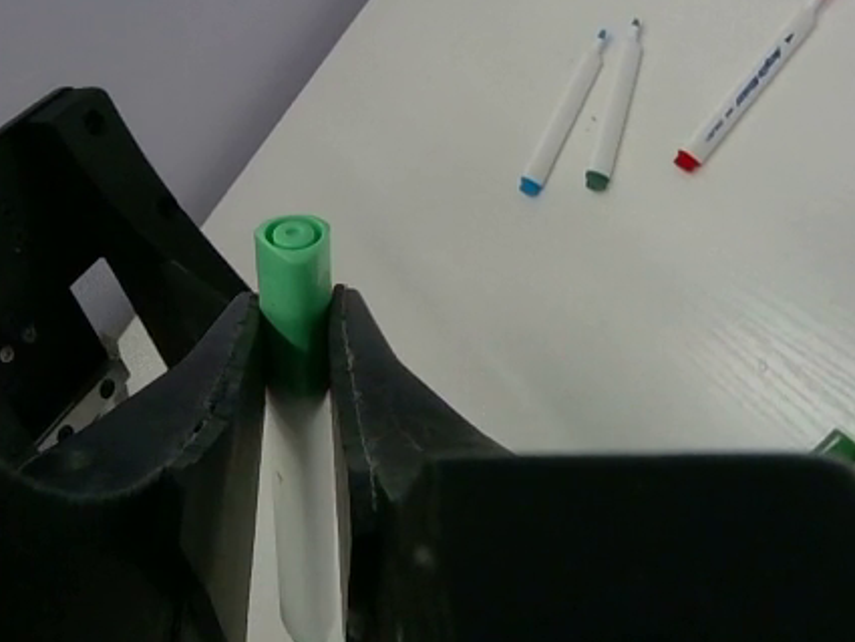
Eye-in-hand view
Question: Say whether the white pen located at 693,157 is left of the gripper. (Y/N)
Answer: N

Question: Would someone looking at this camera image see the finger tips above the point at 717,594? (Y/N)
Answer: Y.

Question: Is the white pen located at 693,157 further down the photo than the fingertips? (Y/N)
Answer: N.

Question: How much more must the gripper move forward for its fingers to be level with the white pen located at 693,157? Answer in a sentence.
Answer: Along the tool axis, the white pen located at 693,157 sits beyond the tool tip by 18.7cm.

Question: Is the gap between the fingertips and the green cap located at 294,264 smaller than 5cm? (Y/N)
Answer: Y

